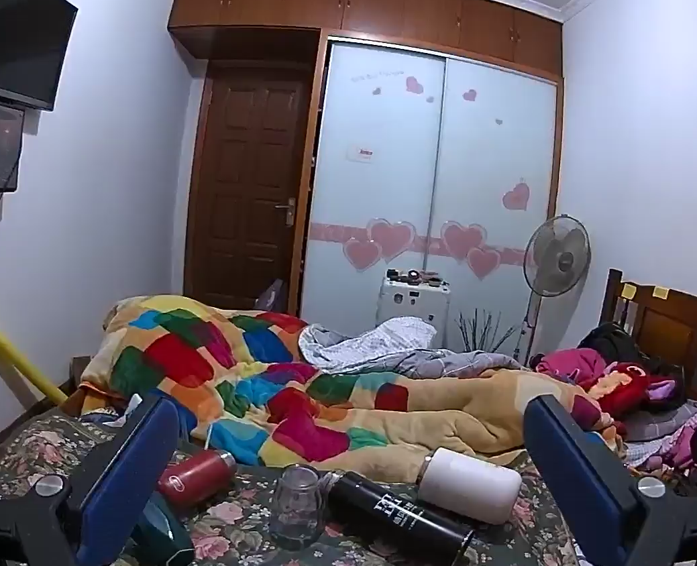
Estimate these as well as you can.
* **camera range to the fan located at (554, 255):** 6.1 ft
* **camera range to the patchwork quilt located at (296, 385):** 3.3 ft
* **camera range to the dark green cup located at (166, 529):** 1.2 ft
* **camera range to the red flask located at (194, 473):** 1.6 ft
